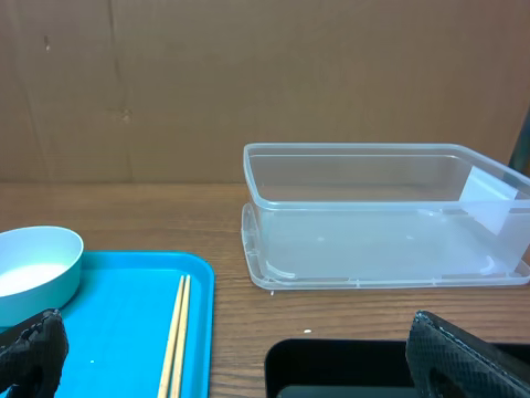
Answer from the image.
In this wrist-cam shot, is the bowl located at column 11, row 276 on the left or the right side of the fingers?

left

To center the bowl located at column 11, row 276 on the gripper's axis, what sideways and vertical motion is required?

left 24.5 centimetres, then down 16.8 centimetres

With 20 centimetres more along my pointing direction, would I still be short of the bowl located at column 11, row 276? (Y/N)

Y

